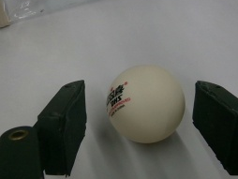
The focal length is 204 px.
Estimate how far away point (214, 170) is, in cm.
11.0
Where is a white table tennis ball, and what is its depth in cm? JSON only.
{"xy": [146, 103], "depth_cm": 8.8}
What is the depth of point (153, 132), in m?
0.093
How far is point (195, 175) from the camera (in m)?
0.108
